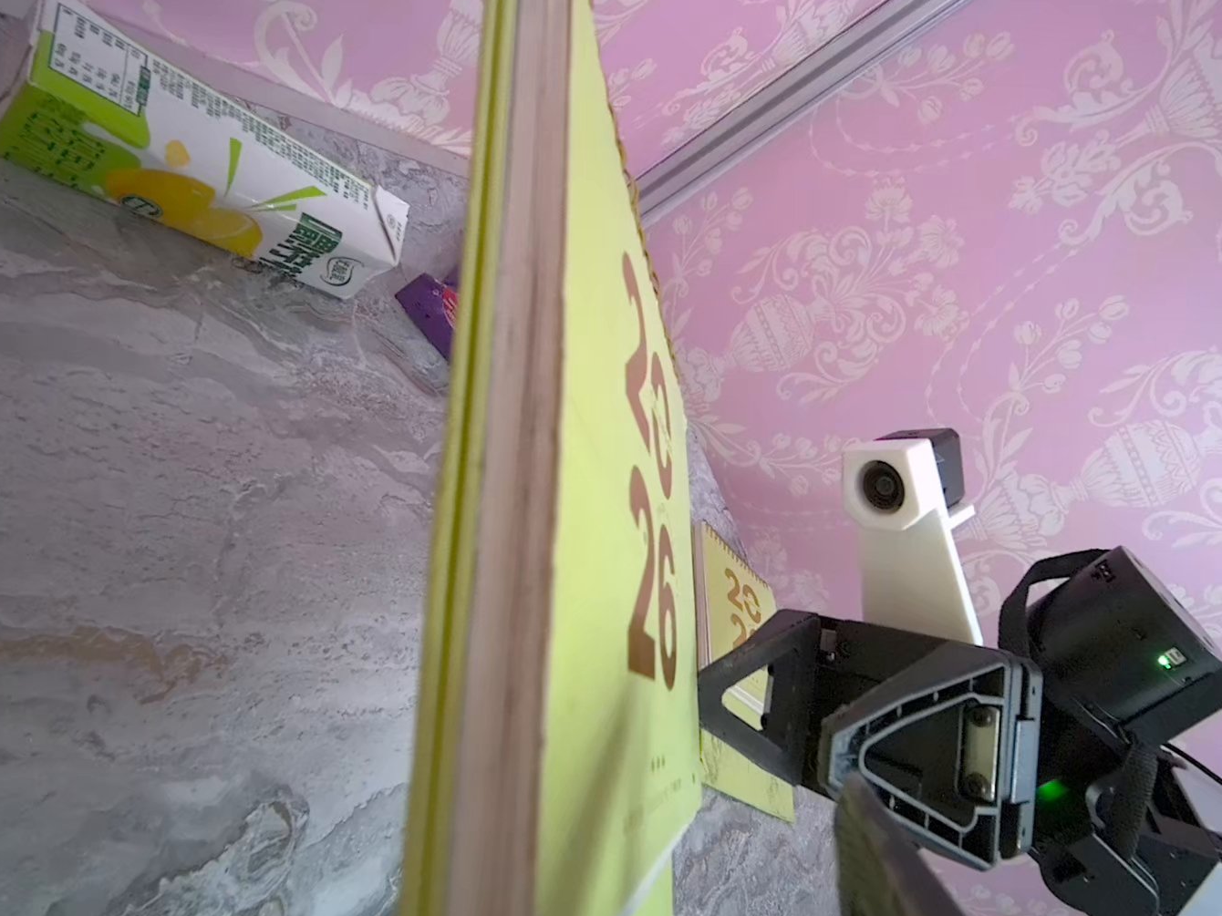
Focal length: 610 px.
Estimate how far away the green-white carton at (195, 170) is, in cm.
23.8
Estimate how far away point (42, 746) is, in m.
0.174
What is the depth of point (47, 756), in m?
0.174
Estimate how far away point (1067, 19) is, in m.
0.575
